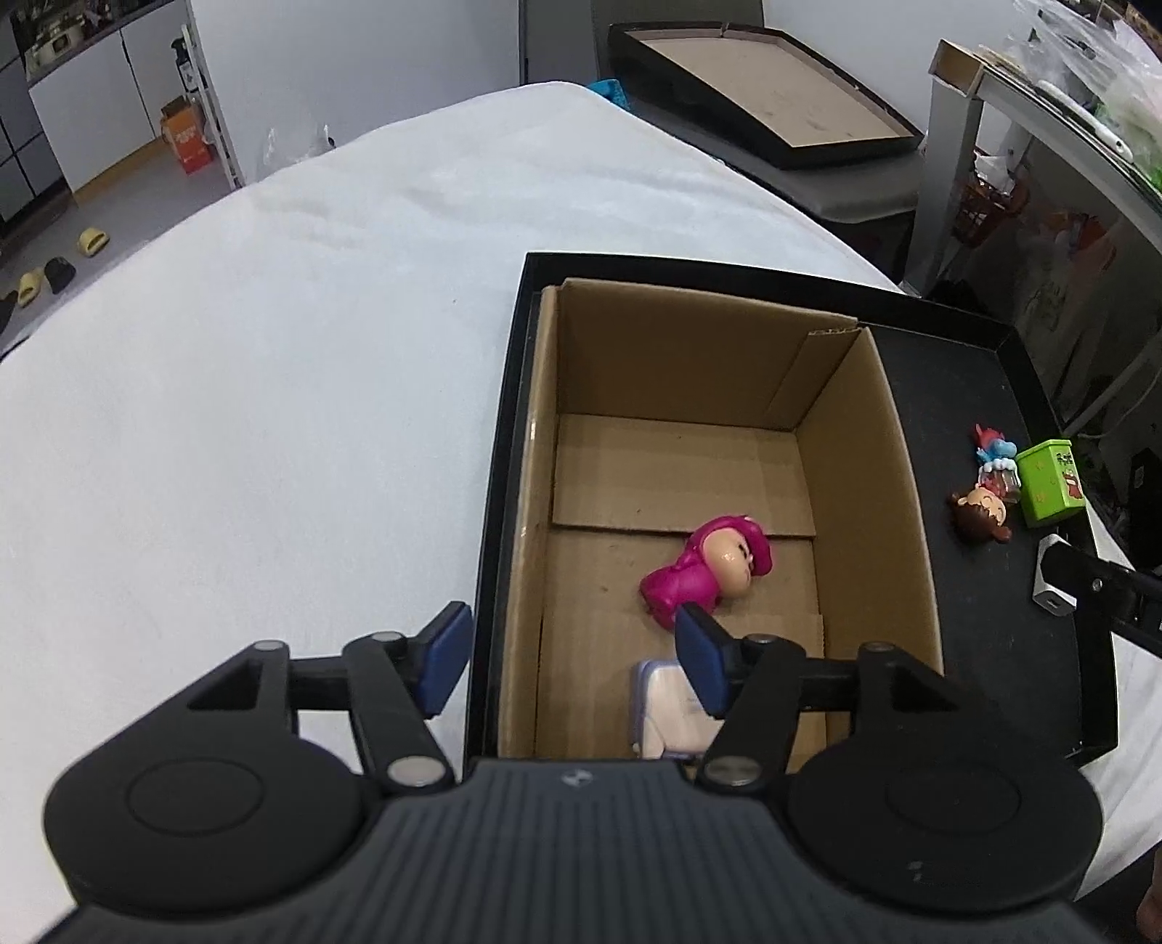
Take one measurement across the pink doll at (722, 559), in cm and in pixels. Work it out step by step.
Real size ≈ 6.4 cm
Endpoints: (651, 615), (762, 528)
Size in the image = √((762 − 651)² + (615 − 528)²) = 141 px
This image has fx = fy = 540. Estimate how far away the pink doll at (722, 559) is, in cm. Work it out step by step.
Distance from the camera = focal length × real size / size in the image = 540 × 6.4 / 141 = 24.5 cm
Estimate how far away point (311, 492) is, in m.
0.286
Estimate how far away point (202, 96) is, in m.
0.993
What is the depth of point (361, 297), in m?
0.367
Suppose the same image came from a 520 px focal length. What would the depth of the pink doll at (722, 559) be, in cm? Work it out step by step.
Distance from the camera = focal length × real size / size in the image = 520 × 6.4 / 141 = 23.6 cm
